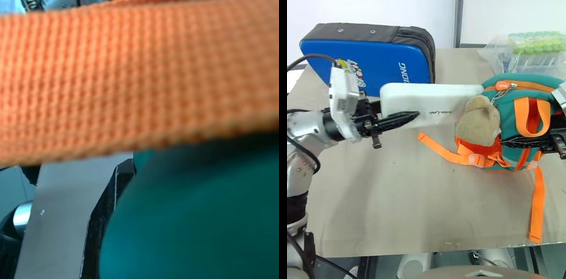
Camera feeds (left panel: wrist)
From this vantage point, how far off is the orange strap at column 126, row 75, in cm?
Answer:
I'd say 5.0 cm.
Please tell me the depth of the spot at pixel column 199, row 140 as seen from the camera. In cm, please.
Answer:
The camera is 4.7 cm from the spot at pixel column 199, row 140.
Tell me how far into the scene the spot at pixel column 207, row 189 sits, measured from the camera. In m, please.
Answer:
Its depth is about 0.051 m.
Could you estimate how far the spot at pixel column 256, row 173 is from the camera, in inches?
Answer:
The spot at pixel column 256, row 173 sits about 1.9 in away.
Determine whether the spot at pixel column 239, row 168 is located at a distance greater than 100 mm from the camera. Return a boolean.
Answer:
False
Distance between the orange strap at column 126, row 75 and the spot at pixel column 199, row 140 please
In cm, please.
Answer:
approx 2.1 cm
